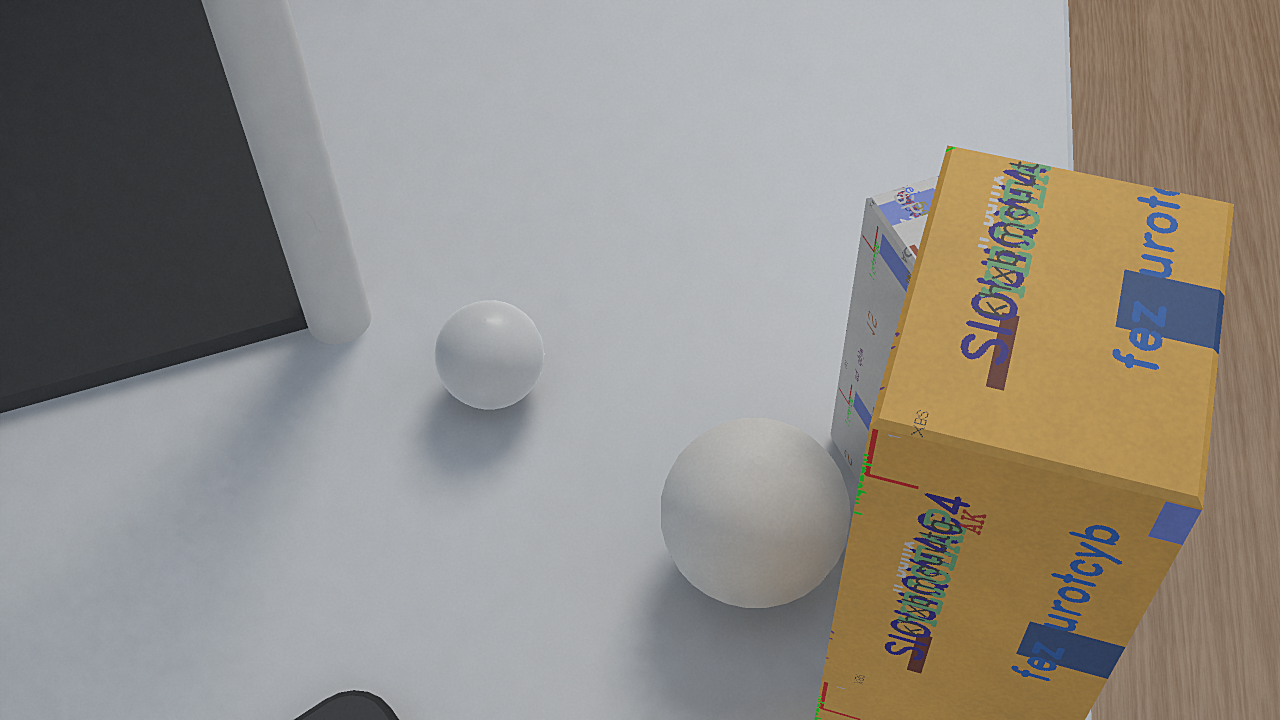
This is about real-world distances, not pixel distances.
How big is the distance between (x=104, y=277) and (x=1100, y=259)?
0.981 feet

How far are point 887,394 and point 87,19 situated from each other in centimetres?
38.0

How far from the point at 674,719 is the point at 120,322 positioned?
0.601 ft

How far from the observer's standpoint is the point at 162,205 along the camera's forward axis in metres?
0.407

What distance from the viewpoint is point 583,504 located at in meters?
0.351

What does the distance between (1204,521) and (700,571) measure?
0.930 m

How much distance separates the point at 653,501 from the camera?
35.1cm

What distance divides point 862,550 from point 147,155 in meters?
0.309

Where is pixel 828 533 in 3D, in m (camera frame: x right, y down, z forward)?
(0.041, 0.037, 0.308)

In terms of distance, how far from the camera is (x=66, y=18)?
1.504 ft

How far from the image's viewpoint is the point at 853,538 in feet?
0.578

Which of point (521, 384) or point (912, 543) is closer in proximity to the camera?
point (912, 543)

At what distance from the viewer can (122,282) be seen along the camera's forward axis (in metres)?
0.390

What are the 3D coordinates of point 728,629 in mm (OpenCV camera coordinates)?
(20, 62, 329)

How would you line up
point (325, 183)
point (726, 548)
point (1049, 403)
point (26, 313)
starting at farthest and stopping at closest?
point (26, 313)
point (325, 183)
point (726, 548)
point (1049, 403)

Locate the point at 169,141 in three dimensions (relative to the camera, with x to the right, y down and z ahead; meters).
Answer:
(-0.139, -0.065, 0.423)

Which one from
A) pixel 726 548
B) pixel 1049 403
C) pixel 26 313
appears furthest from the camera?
pixel 26 313

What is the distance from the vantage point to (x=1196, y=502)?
0.492ft

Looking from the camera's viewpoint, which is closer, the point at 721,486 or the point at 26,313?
the point at 721,486

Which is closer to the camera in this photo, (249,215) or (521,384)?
(521,384)

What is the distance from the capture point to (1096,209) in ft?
0.574

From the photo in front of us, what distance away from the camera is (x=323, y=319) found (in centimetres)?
37.5

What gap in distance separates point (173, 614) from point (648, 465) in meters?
0.118
